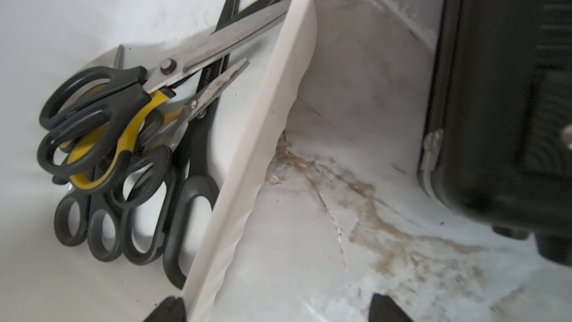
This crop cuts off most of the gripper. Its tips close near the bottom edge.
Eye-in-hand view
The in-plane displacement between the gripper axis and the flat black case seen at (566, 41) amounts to 2.9 in right and 3.2 in up.
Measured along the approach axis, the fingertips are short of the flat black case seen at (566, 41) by 0.5 in.
